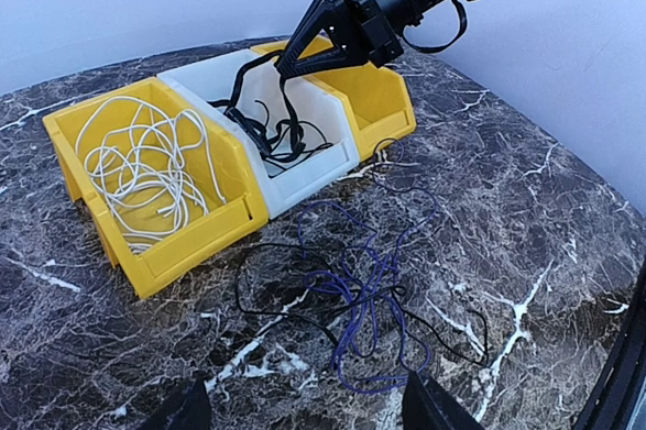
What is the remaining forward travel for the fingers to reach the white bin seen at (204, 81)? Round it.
approximately 34 cm

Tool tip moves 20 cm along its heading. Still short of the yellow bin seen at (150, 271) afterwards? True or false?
false

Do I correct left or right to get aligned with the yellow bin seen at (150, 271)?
left

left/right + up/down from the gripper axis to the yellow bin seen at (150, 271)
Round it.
left 10 cm / down 5 cm

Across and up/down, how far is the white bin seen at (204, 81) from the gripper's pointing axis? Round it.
left 11 cm / up 5 cm

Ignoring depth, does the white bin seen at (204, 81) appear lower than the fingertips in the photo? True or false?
false

